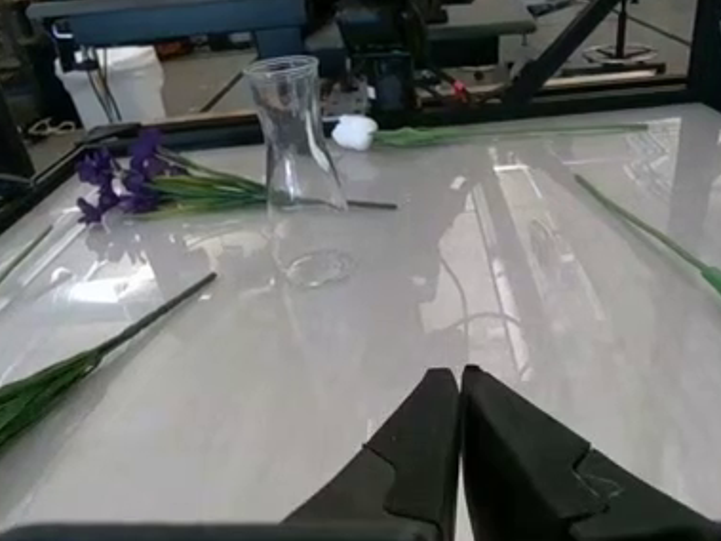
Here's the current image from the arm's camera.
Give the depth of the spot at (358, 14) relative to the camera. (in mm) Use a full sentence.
The camera sees the spot at (358, 14) at a depth of 651 millimeters.

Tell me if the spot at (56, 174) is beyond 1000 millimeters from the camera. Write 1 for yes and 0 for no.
0

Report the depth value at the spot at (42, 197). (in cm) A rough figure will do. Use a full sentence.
Looking through the camera, the spot at (42, 197) is about 65 centimeters away.

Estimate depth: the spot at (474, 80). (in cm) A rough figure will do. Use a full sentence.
The camera is separated from the spot at (474, 80) by 89 centimeters.

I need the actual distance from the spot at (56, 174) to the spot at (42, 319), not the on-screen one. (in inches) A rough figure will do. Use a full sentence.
The real-world distance between the spot at (56, 174) and the spot at (42, 319) is approximately 12 inches.

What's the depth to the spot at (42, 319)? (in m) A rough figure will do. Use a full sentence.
Along the camera's viewing axis, the spot at (42, 319) is 0.44 meters out.

